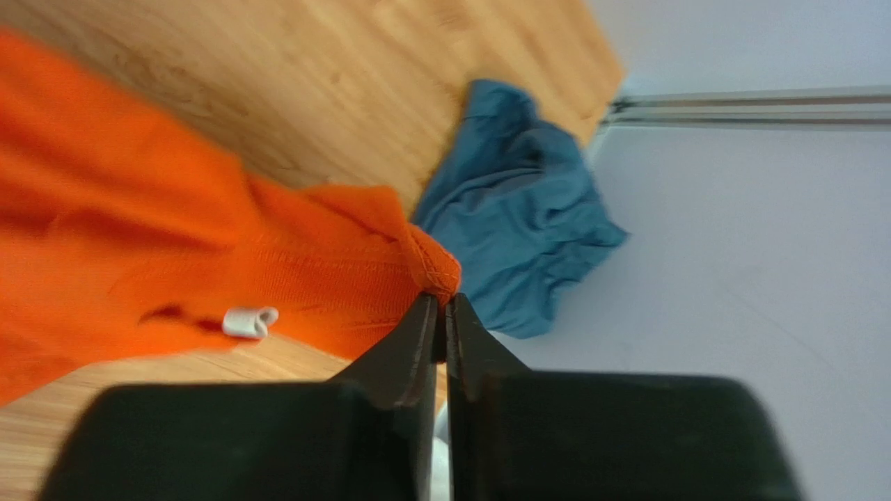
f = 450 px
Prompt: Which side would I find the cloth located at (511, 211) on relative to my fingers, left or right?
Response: right

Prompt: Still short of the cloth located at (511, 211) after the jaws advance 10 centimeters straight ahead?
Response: yes

